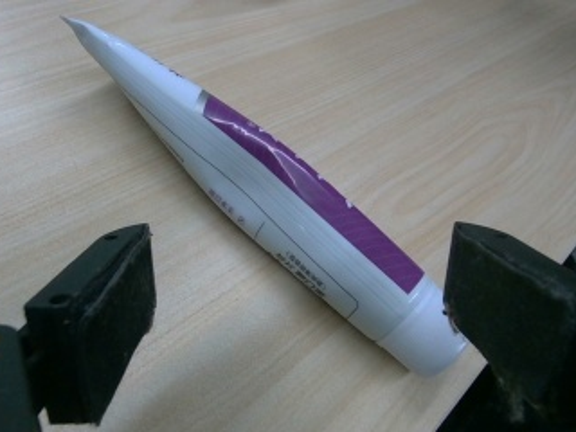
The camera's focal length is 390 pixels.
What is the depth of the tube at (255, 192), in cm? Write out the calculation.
Actual size ≈ 3.4 cm
Edge pixels: (232, 219), (292, 151)
Size in the image = √((292 - 232)² + (219 - 151)²) = 91 px
Depth = focal length · actual size / size in the image = 390 · 3.4 / 91 = 14.6 cm
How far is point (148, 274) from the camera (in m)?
0.09
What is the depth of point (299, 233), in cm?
13.5
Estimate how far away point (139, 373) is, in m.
0.12
